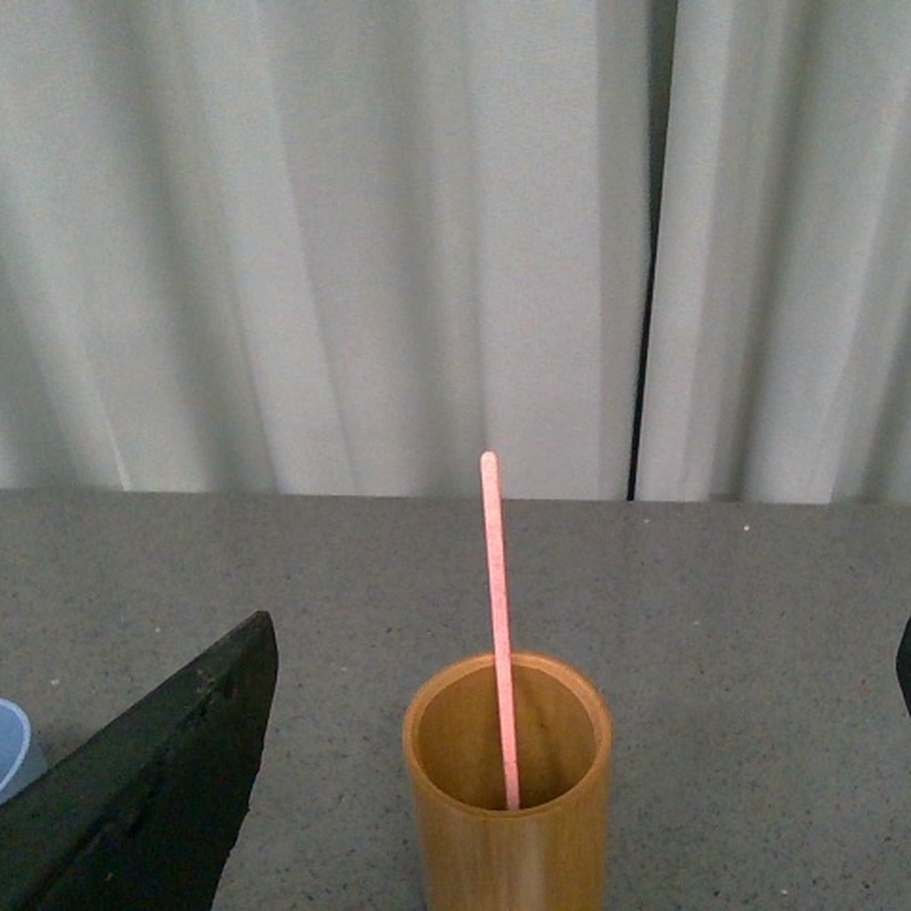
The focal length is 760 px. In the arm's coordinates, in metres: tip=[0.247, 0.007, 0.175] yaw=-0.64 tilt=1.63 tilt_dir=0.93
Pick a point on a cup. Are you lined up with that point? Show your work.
Cup: at (492, 858)
Going straight down, the gripper lands: below the picture
Gap right in the picture ≈ -0.019 m
Gap up in the picture ≈ 0.091 m
Picture right, in the arm's axes = (cos(yaw), sin(yaw)) = (cos(-0.64), sin(-0.64)) = (0.802, -0.597)
Picture up, in the arm's axes = (-sin(yaw), cos(yaw)) = (0.597, 0.802)
Move = gap right × picture right + gap up × picture up = -0.019 × (0.802, -0.597) + 0.091 × (0.597, 0.802) = (0.039, 0.084) m
Target = tip + move = (0.247, 0.007) + (0.039, 0.084) = (0.286, 0.091) m
Distance to move = √(0.039² + 0.084²) = 0.093 m
Lined up (within 0.02 m)? 0.093 ≥ 0.02, so no
